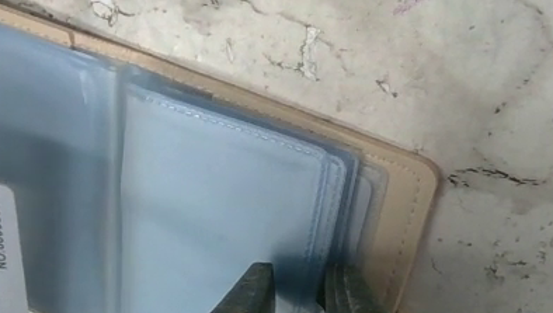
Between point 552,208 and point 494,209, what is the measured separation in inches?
0.47

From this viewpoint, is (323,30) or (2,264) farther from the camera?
(2,264)

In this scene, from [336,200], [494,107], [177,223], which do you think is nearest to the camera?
[494,107]

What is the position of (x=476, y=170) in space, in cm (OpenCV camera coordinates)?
(4.3, 0.3, 12.6)

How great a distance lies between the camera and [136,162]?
16.3cm

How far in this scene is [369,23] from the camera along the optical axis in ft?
0.415

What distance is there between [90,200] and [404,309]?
0.311ft

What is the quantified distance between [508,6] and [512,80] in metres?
0.014

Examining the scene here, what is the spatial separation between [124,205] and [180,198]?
2.1 centimetres

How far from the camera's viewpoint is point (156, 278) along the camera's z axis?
0.175m

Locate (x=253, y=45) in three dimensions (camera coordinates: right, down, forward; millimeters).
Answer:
(-5, -25, 143)

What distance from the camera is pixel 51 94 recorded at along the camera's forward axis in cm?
17.4

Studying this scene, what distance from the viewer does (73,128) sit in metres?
0.174

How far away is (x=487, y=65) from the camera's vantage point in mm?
117

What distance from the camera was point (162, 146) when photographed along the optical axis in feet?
0.514

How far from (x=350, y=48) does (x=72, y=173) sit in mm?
94

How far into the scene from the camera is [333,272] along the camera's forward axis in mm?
131

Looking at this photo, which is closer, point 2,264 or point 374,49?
point 374,49

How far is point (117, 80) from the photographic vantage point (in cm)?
16.1

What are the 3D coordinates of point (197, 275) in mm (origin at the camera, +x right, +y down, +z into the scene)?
(-21, 33, 166)

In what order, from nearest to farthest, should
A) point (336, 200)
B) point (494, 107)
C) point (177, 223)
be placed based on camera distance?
point (494, 107)
point (336, 200)
point (177, 223)
